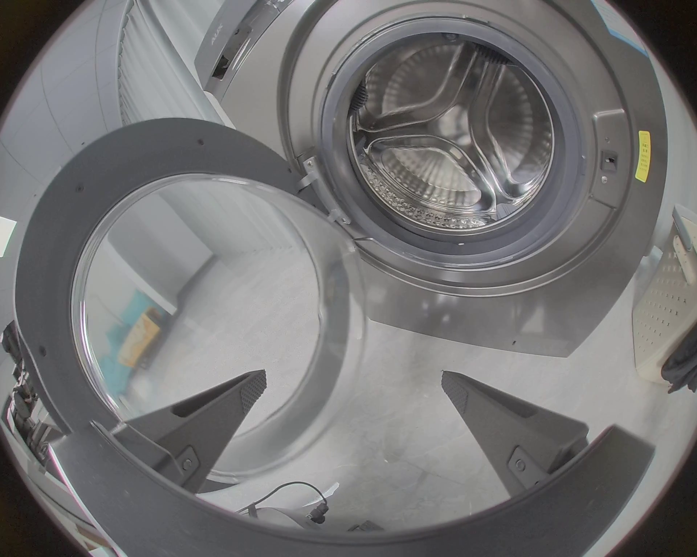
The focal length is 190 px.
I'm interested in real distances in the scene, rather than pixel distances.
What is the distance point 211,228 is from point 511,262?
2665mm

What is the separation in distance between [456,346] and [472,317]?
6.60 inches

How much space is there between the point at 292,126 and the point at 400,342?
588mm

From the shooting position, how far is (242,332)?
1017 mm

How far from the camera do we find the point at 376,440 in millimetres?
390

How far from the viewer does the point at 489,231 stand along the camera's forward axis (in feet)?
0.825

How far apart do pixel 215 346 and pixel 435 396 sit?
4.291ft

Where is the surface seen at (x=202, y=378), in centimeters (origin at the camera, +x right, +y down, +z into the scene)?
(-91.4, 62.1, 90.5)

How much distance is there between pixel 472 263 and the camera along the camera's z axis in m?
0.251

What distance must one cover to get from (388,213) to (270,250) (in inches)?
64.09

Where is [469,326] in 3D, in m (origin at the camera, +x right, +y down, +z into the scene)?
(0.272, 0.110, 0.374)

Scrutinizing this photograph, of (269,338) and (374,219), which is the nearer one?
(374,219)

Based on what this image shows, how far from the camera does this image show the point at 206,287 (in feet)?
7.054

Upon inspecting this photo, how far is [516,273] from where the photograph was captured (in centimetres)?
22.1

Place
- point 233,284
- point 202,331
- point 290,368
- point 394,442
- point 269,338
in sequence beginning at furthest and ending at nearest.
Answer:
point 233,284
point 202,331
point 269,338
point 290,368
point 394,442

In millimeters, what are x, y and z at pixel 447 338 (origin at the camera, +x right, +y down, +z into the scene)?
(268, 164, 465)

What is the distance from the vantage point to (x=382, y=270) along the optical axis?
0.380m

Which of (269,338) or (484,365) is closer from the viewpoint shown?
(484,365)

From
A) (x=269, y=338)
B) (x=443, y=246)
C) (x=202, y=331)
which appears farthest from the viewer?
(x=202, y=331)

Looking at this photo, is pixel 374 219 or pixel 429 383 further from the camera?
pixel 429 383

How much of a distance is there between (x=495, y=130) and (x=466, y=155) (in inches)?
3.65

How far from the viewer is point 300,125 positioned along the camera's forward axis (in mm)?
216

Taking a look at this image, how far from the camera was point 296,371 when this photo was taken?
65.9 cm
